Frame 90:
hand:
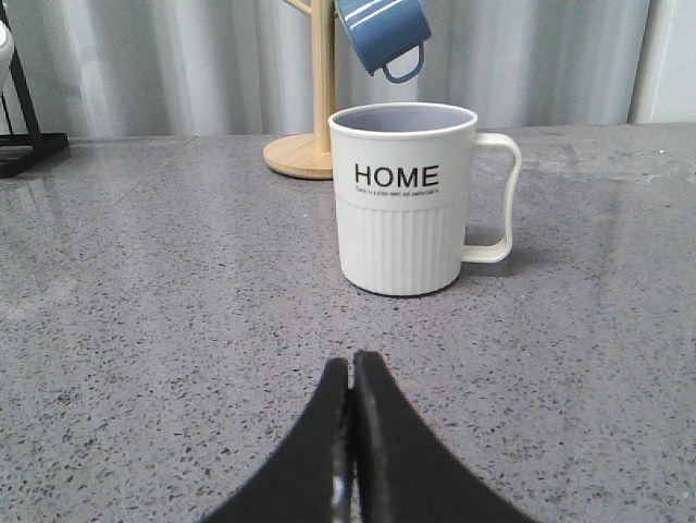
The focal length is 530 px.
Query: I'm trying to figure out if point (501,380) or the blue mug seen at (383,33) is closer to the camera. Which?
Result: Point (501,380)
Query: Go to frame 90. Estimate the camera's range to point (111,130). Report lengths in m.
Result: 0.693 meters
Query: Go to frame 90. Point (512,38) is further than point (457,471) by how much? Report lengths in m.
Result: 0.577 meters
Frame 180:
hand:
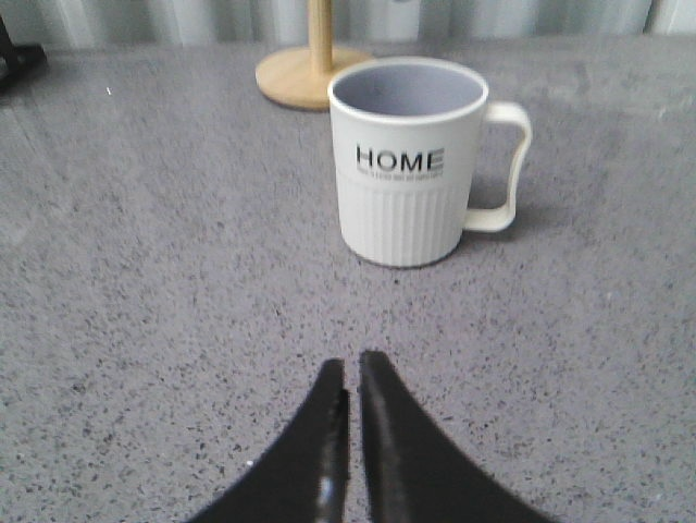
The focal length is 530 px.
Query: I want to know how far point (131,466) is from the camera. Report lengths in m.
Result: 0.220 meters
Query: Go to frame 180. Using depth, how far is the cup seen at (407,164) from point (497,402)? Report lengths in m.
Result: 0.118 meters
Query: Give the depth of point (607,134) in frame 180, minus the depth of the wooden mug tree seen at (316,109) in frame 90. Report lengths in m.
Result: -0.101 meters
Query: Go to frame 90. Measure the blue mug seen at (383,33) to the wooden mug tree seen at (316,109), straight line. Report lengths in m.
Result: 0.102 meters
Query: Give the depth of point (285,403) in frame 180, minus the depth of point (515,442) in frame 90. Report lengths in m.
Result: 0.032 meters
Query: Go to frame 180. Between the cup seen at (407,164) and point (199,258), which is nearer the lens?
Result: The cup seen at (407,164)
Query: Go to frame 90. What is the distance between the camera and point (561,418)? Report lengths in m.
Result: 0.219 meters
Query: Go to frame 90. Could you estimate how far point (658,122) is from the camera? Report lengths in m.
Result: 0.669 meters
